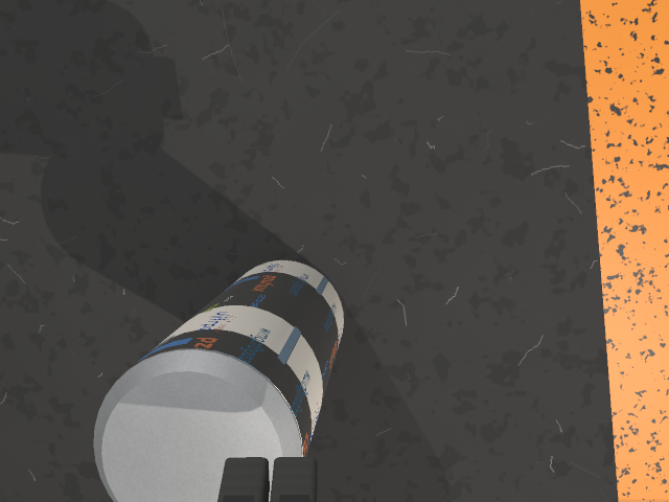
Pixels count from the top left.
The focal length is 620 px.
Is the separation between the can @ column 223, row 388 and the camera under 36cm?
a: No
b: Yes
b

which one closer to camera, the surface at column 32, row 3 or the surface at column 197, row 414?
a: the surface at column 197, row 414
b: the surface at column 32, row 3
a

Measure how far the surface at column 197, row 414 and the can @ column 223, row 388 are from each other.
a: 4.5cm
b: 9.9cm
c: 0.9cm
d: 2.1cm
c

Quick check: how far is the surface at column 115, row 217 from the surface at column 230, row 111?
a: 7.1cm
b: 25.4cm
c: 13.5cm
a

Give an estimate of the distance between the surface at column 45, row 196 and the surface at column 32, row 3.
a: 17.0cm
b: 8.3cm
b

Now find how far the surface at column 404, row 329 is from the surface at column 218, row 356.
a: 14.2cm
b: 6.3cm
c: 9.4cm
a

